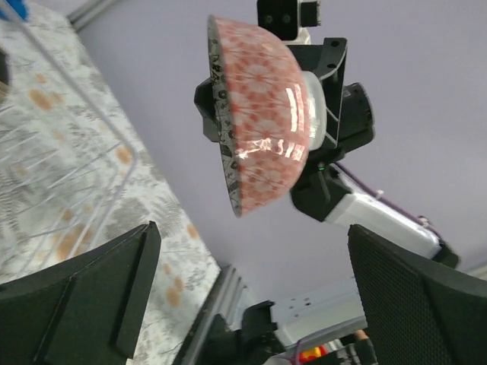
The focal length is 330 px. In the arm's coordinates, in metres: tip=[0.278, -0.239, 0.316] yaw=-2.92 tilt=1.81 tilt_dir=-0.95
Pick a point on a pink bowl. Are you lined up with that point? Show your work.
Pink bowl: pixel (257, 77)
Going straight down, the gripper lands: left of the image
Offset right in the image ≈ -0.051 m (as if seen from straight overhead; perspective puts the point's pixel right of the landing spot)
Offset up in the image ≈ 0.033 m
Image right, in the arm's axes = (cos(yaw), sin(yaw)) = (cos(-2.92), sin(-2.92)) = (-0.976, -0.220)
Image up, in the arm's axes = (-sin(yaw), cos(yaw)) = (0.220, -0.976)
Move = offset right * image right + offset up * image up = -0.051 * (-0.976, -0.220) + 0.033 * (0.220, -0.976) = (0.057, -0.021) m
Goal = tip + move = (0.278, -0.239) + (0.057, -0.021) = (0.335, -0.260) m
Length of the move = sqrt(0.057^2 + (-0.021)^2) = 0.061 m
Lined up (within 0.02 m)? 0.061 >= 0.02, so no
